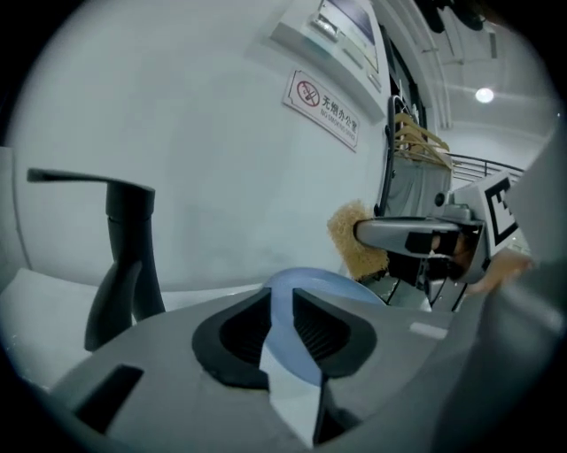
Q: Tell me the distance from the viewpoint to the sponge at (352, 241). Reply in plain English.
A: The distance between the lens and the sponge at (352, 241) is 0.138 m.
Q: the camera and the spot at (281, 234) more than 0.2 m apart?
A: yes
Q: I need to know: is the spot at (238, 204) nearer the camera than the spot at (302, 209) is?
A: yes
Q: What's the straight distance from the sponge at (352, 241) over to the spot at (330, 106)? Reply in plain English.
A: Between the sponge at (352, 241) and the spot at (330, 106), the distance is 0.335 m.
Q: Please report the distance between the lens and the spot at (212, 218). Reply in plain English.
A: The camera sees the spot at (212, 218) at a depth of 0.204 m.
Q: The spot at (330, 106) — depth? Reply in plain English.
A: The spot at (330, 106) lies at roughly 0.257 m from the camera.
